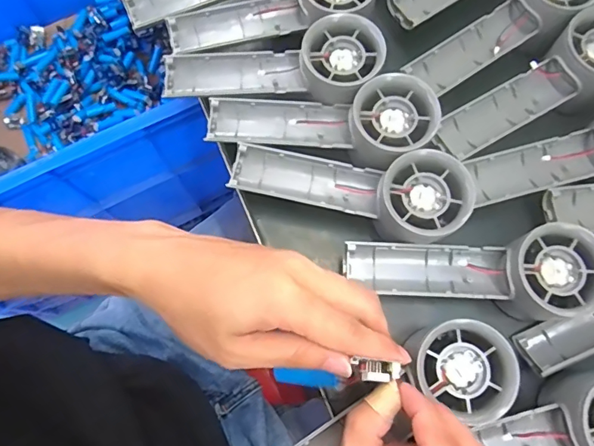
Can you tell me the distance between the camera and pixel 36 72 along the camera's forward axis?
0.801 metres

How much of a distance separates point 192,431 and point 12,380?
0.160 meters

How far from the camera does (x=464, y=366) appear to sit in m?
0.277

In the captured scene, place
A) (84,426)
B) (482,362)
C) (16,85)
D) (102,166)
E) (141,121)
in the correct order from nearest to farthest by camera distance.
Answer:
(482,362), (84,426), (141,121), (102,166), (16,85)

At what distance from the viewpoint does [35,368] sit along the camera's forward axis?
1.101 ft

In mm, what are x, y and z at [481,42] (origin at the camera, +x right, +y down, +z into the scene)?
(142, -139, 357)

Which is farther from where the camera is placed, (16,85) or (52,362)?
(16,85)

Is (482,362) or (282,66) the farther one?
(282,66)

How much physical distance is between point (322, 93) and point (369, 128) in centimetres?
4.5

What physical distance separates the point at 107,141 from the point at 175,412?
272mm

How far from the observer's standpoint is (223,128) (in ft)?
1.134

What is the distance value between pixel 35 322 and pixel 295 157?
244 mm

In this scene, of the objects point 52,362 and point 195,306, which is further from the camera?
point 52,362

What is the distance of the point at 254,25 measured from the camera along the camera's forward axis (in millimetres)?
364

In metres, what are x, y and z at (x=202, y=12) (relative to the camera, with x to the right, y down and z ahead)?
(-0.073, -0.163, 0.358)

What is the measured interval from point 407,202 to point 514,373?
0.387 feet

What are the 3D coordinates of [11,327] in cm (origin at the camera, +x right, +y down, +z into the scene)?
(-21.3, 7.8, 34.6)

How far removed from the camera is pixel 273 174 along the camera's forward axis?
334mm

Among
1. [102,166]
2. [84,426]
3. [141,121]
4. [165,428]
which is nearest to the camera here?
[84,426]

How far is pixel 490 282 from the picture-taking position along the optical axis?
1.006ft

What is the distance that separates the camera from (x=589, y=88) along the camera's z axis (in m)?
0.330

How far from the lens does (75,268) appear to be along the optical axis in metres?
0.265

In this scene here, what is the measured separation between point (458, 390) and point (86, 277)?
22.6 cm
